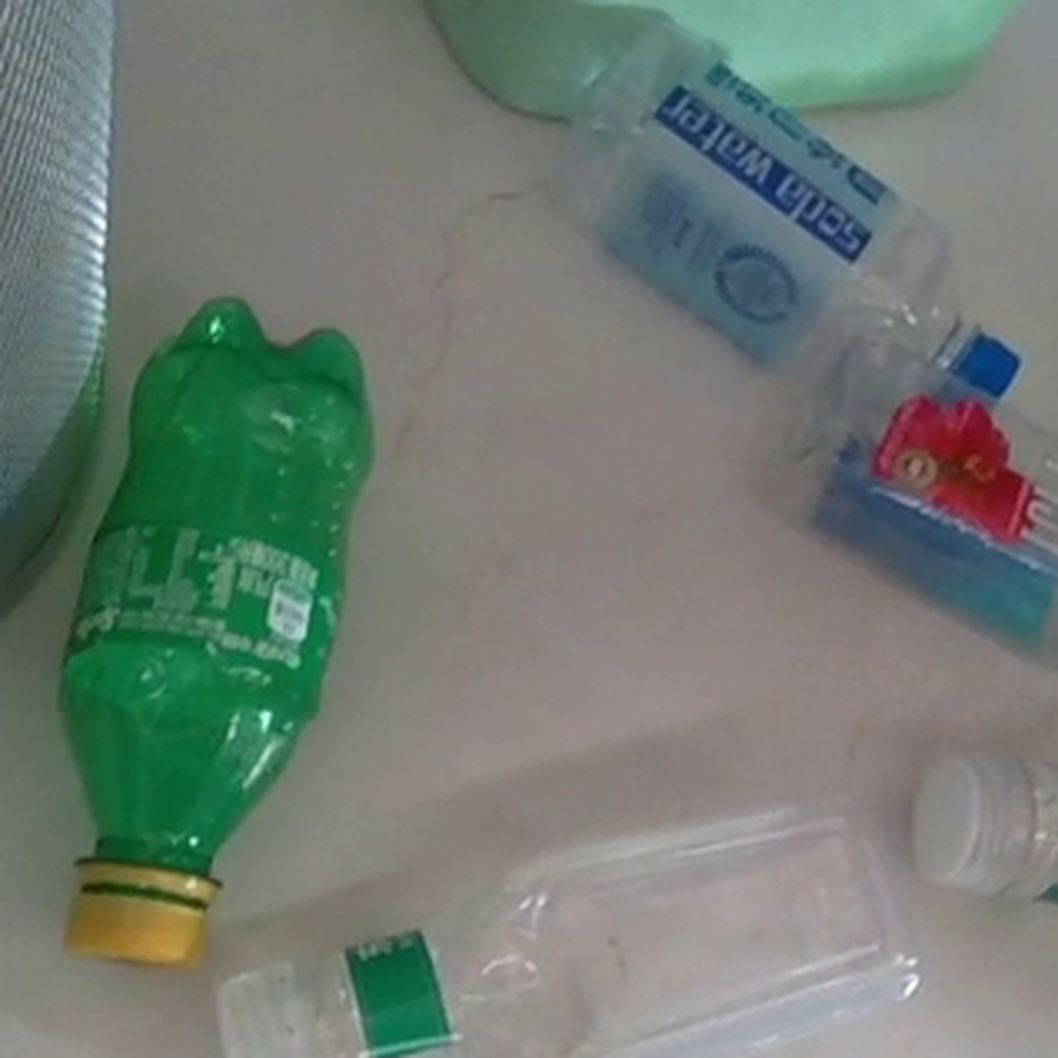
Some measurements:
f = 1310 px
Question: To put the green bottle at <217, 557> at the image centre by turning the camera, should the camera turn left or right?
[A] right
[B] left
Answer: B

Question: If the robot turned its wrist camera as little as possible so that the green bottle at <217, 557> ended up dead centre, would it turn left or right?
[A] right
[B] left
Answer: B

